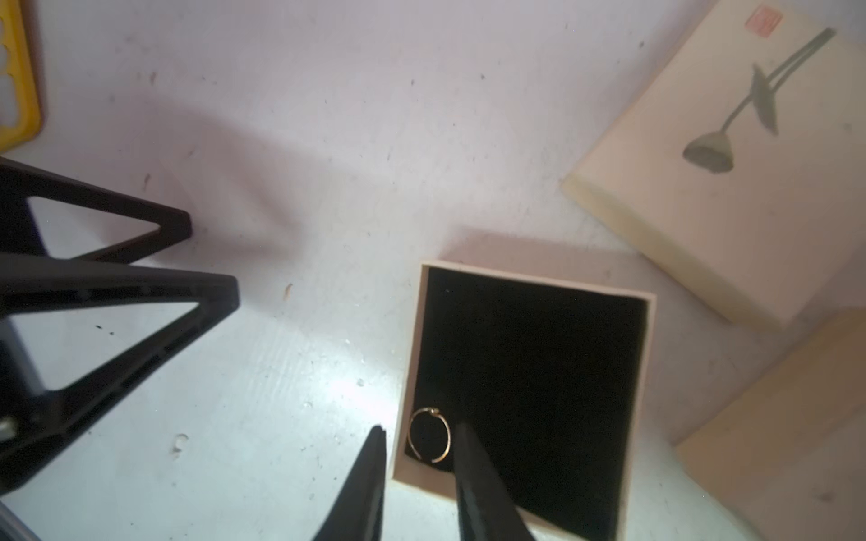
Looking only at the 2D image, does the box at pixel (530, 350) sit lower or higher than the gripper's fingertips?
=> Higher
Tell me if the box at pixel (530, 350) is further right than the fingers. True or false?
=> True
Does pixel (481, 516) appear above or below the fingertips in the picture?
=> Below
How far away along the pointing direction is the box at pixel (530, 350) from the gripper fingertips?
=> Approximately 1.3 in
